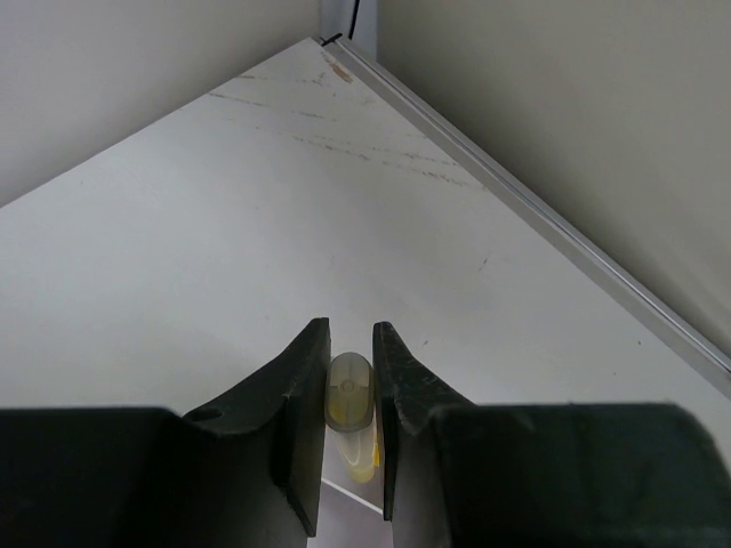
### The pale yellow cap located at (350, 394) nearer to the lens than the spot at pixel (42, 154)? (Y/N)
Y.

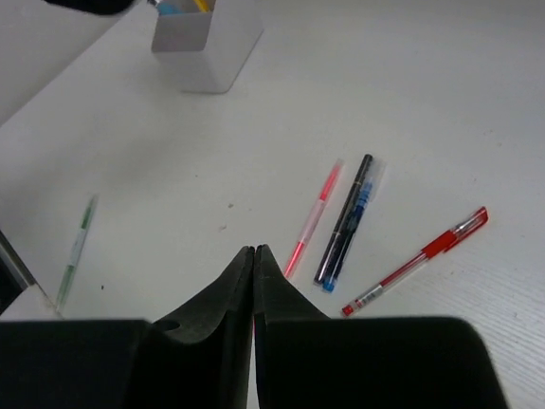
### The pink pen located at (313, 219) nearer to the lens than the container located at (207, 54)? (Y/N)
Y.

